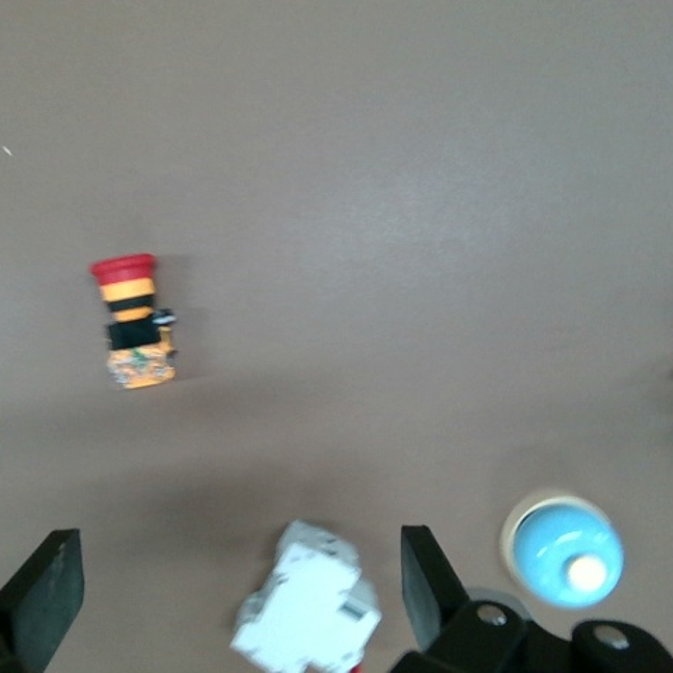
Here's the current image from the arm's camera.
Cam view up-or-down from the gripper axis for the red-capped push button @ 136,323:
Up.
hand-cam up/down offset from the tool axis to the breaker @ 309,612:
Down: 11.5 centimetres.
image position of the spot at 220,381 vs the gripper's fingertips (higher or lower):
Higher.
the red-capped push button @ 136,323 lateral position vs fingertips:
Left: 6.9 centimetres.
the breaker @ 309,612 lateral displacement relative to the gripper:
Right: 3.1 centimetres.
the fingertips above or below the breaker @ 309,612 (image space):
Above.
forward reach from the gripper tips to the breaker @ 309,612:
13.6 centimetres.
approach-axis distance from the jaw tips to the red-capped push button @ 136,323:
15.9 centimetres.
